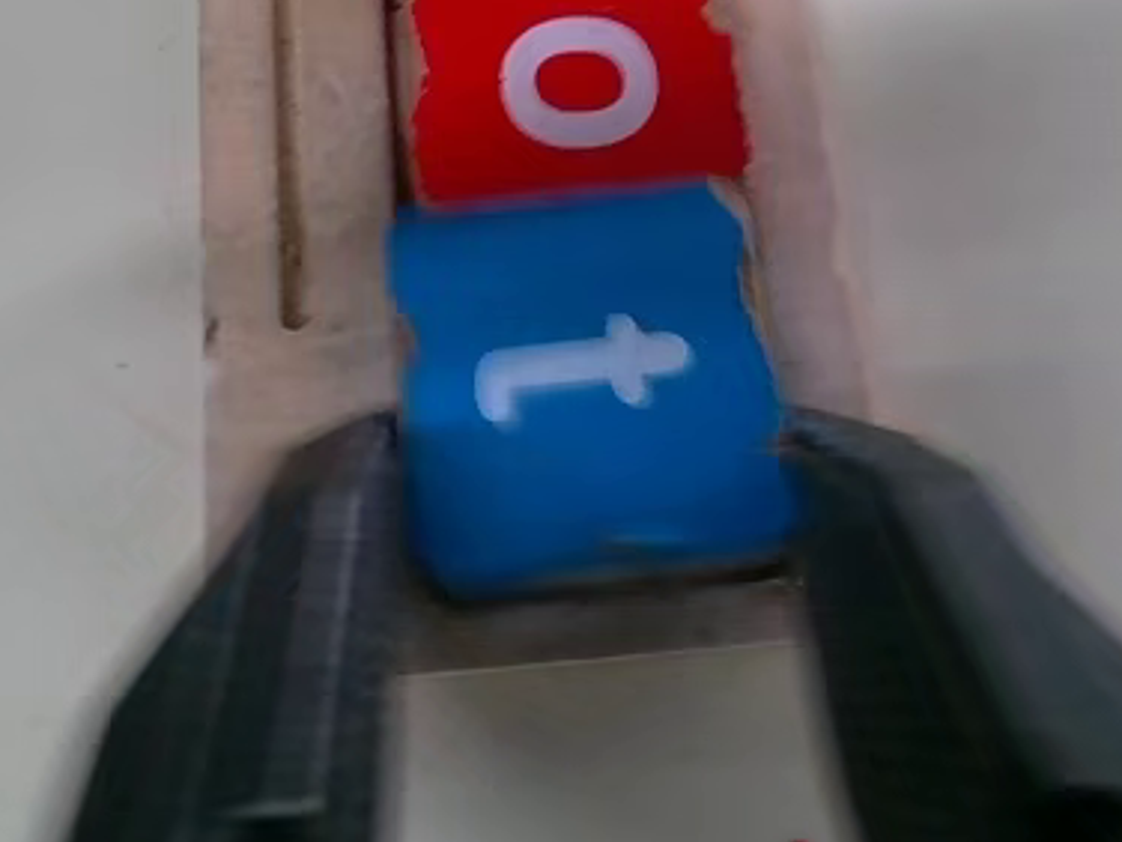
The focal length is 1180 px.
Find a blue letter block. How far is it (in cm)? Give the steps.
Pixel: (589, 407)
Edge pixels: (568, 205), (607, 573)
Apparent size = √((607 - 568)² + (573 - 205)²) = 370 px
Real size ≈ 3.1 cm
Distance = focal length × real size / apparent size = 1180 × 3.1 / 370 = 9.9 cm
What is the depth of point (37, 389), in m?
0.11
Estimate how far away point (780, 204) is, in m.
0.11
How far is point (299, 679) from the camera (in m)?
0.07
